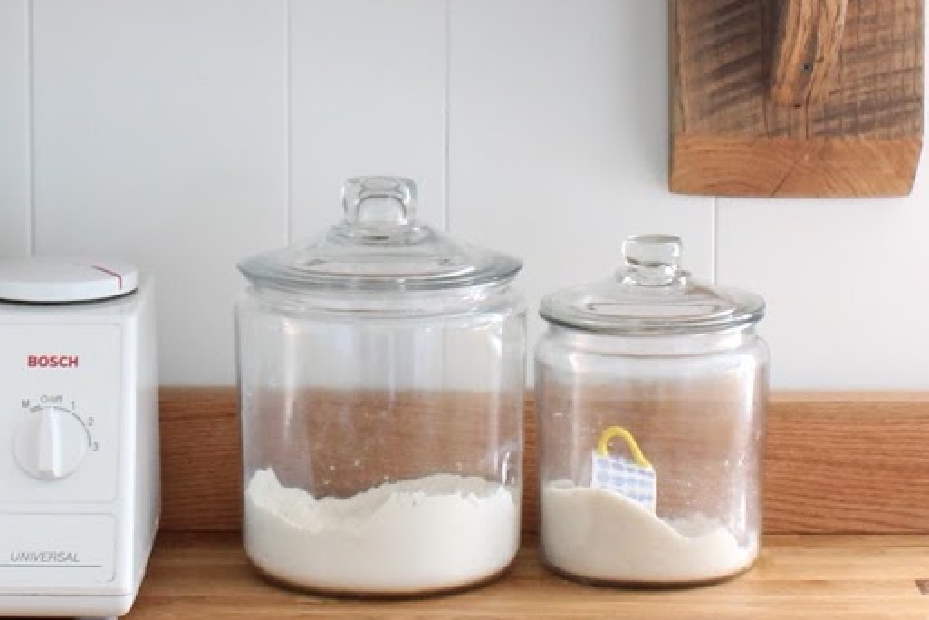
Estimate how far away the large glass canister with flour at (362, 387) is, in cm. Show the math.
Opposite edges: (381, 178), (381, 597)
Physical span ≈ 28.6 cm
Span in pixels = 597 − 178 = 419 px
Focal length ≈ 2730 px
Distance = focal length × physical span ÷ span in pixels = 2730 × 28.6 ÷ 419 = 186.3 cm
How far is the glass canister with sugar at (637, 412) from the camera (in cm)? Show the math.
Opposite edges: (650, 235), (650, 585)
Physical span ≈ 23.8 cm
Span in pixels = 585 − 235 = 350 px
Distance = focal length × physical span ÷ span in pixels = 2730 × 23.8 ÷ 350 = 185.6 cm
